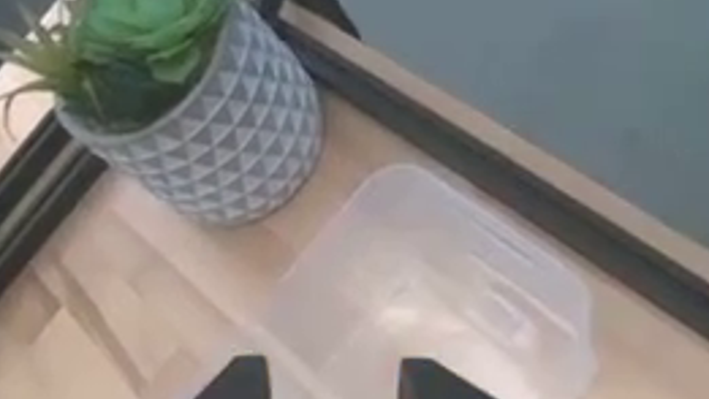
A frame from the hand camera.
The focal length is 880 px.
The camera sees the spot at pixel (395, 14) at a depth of 174.3 centimetres.
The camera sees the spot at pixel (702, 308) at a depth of 44.2 centimetres.
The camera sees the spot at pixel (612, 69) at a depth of 149.7 centimetres.
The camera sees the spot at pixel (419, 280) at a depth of 51.7 centimetres.
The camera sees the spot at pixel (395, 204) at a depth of 54.7 centimetres.
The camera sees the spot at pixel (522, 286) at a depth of 48.8 centimetres.
